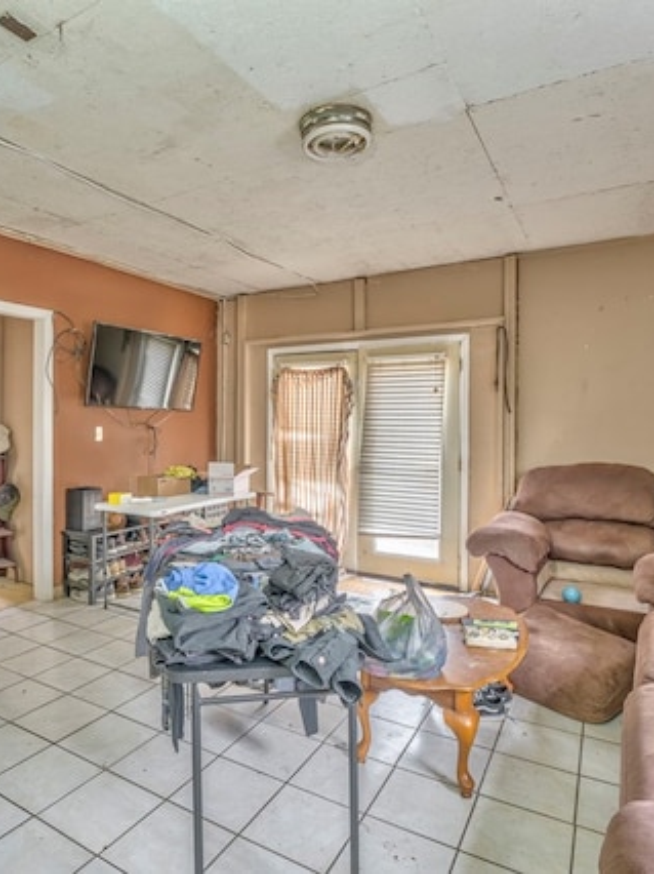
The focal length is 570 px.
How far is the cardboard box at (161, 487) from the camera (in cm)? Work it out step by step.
Opposite edges: (135, 486), (190, 485)
Actual size ~ 40.5 cm
Size in the image = sqrt((190 - 135)**2 + (486 - 485)**2) = 55 px
Distance from the camera = focal length * actual size / size in the image = 570 * 40.5 / 55 = 419.7 cm
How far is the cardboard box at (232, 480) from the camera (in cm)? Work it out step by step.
Opposite edges: (207, 469), (258, 469)
Actual size ~ 39.0 cm
Size in the image = 258 - 207 = 51 px
Distance from the camera = focal length * actual size / size in the image = 570 * 39.0 / 51 = 435.9 cm
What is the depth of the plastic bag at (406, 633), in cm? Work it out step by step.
Opposite edges: (406, 575), (407, 678)
Actual size ~ 35.5 cm
Size in the image = sqrt((407 - 406)**2 + (678 - 575)**2) = 103 px
Distance from the camera = focal length * actual size / size in the image = 570 * 35.5 / 103 = 196.5 cm
